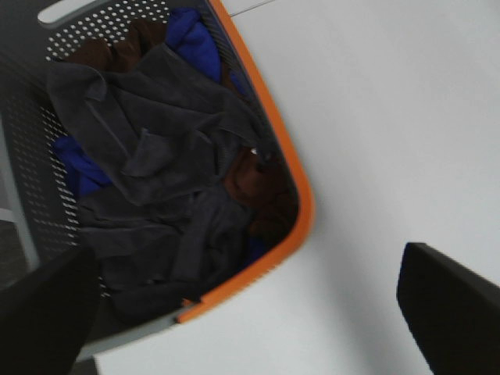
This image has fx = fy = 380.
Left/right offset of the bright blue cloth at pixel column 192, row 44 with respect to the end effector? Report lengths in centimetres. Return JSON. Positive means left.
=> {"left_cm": 6.4}
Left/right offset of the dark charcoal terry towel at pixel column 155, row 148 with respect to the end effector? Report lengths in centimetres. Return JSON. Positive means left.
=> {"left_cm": 9.6}
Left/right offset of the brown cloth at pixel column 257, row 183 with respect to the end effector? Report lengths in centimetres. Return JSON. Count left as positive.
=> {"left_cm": -1.3}
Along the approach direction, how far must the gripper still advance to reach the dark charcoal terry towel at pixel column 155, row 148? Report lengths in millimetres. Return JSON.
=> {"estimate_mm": 296}
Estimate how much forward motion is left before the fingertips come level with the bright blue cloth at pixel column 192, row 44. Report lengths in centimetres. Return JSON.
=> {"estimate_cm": 40.7}
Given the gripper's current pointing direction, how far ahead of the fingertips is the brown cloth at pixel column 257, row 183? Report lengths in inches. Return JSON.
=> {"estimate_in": 10.5}
